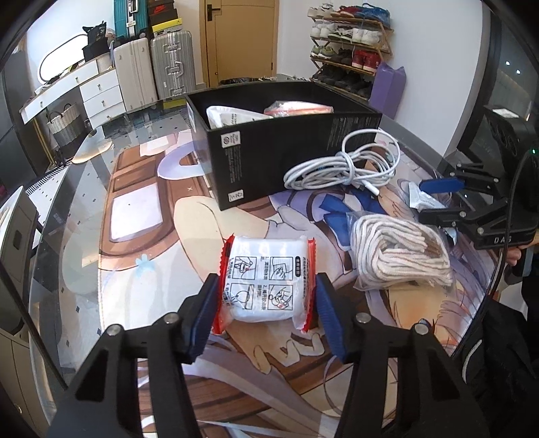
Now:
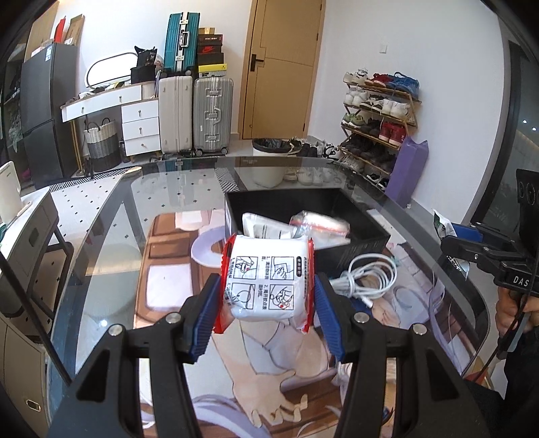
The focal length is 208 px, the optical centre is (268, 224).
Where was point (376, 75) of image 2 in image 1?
[342, 7]
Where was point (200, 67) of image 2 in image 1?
[154, 27]
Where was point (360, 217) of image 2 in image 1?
[345, 101]
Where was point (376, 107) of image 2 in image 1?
[345, 36]
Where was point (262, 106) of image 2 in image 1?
[225, 52]
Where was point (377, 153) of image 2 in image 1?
[351, 81]
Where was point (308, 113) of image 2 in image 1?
[274, 52]
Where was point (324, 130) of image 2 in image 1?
[294, 67]
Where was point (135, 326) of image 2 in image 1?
[100, 267]
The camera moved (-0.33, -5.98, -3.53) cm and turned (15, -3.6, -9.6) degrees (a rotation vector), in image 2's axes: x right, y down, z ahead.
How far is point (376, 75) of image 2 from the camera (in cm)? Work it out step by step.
In image 1: (342, 7)
Lens distortion: too large to triangulate
Estimated depth ≈ 120.7 cm
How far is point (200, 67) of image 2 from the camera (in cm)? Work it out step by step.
In image 1: (154, 27)
Lens distortion: too large to triangulate
Estimated depth ≈ 135.2 cm
